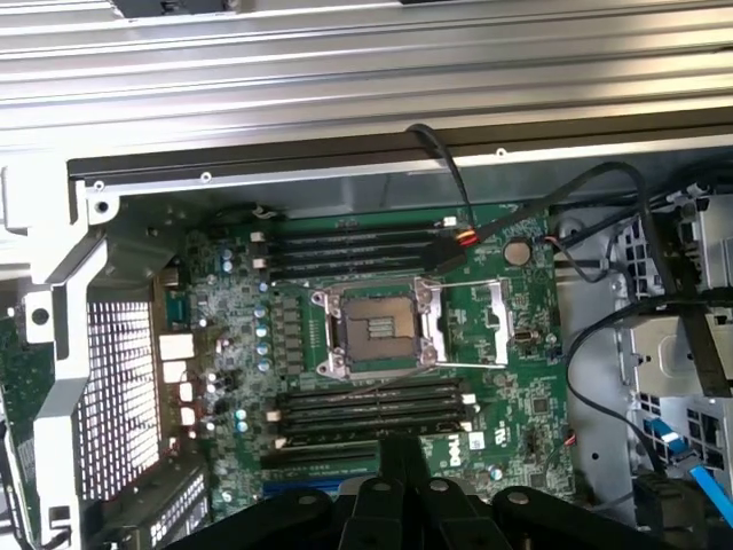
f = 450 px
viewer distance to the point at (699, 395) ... 29.3 cm.
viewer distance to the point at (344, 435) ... 33.7 cm.
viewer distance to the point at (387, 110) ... 38.2 cm.
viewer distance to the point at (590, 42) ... 38.9 cm.
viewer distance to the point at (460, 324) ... 35.4 cm.
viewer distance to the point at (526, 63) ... 38.8 cm.
